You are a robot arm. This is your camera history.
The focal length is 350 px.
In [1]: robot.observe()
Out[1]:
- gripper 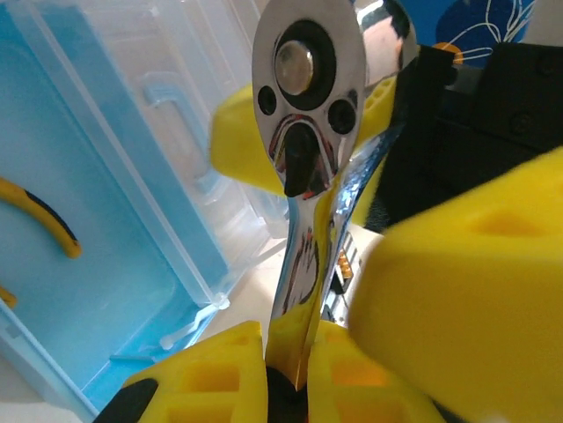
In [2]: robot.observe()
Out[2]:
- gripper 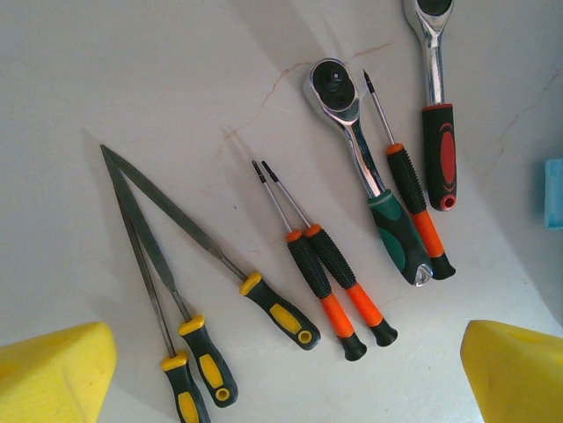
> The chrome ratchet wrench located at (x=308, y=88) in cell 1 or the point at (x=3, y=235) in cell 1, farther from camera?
The point at (x=3, y=235) in cell 1, it's more distant.
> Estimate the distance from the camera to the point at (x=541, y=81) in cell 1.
Maybe 90 mm.
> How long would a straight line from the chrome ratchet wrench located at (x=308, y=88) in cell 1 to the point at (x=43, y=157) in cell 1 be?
285 mm
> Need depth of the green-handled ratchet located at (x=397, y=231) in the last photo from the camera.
It's roughly 215 mm from the lens.
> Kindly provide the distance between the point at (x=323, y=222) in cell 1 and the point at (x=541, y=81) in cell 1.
About 75 mm, straight-line.
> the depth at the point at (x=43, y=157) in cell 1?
Somewhere near 267 mm.
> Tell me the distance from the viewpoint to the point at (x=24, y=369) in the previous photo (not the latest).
That's 228 mm.
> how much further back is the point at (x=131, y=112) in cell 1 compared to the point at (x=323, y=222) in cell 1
200 mm farther.
